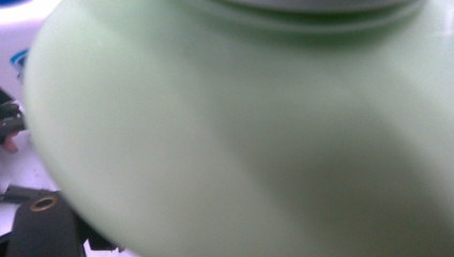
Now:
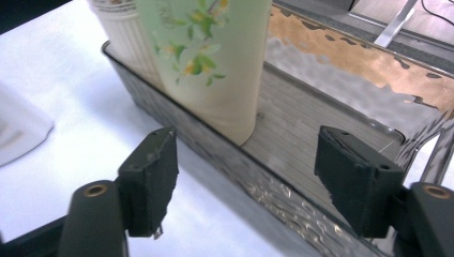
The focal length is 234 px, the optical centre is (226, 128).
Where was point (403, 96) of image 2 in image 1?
out of view
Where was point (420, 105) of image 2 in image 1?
out of view
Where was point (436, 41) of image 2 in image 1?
out of view
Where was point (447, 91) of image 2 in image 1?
out of view
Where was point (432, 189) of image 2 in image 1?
on the gripper
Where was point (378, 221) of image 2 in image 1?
on the gripper
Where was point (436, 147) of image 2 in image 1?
out of view
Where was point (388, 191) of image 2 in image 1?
on the gripper
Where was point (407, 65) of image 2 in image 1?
out of view
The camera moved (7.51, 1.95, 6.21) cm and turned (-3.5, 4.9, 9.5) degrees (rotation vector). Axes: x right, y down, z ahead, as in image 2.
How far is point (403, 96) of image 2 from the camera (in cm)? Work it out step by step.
In image 1: out of view, so can't triangulate
Depth ≈ 20.9 cm
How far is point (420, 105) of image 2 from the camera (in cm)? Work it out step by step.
In image 1: out of view, so can't triangulate
Depth ≈ 20.4 cm
